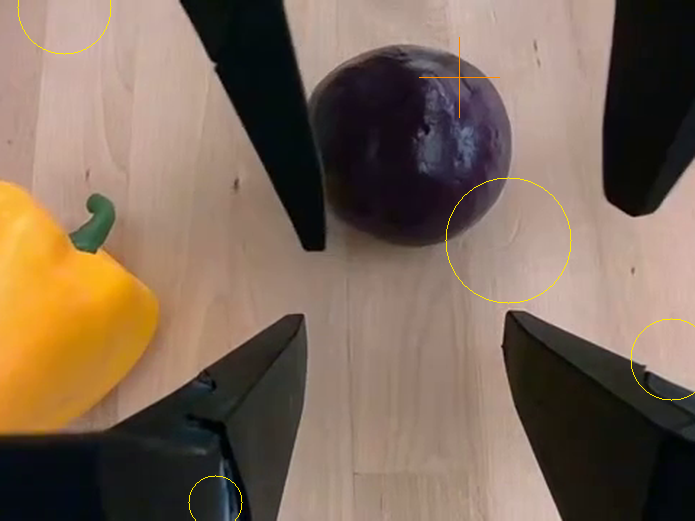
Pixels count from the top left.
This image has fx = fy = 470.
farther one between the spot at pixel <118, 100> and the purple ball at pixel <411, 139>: the spot at pixel <118, 100>
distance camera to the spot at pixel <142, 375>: 0.186 metres
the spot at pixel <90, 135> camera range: 0.210 metres
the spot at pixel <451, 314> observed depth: 0.174 metres
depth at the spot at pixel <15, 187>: 0.141 metres
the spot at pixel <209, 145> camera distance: 0.201 metres
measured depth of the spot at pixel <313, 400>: 0.176 metres
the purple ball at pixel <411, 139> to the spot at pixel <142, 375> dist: 0.138 metres
